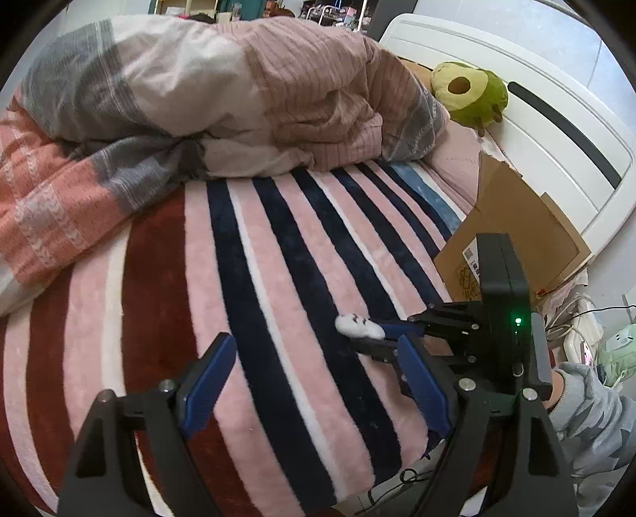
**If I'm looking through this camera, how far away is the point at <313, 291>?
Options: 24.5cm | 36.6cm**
24.5cm

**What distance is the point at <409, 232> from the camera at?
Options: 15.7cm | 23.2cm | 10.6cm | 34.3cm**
34.3cm

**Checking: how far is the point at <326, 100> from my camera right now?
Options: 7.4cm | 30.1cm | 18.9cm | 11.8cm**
30.1cm

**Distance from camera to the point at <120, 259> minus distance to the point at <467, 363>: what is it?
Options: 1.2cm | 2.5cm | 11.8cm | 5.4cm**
5.4cm

